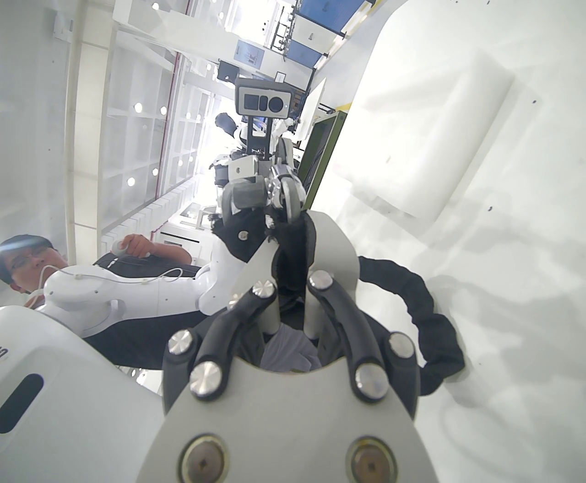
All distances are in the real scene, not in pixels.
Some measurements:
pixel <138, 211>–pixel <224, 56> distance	412 cm.
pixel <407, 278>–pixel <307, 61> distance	595 cm.
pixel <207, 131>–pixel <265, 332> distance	717 cm.
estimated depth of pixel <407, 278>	21 cm.
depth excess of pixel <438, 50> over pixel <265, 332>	21 cm.
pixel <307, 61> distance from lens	472 cm.
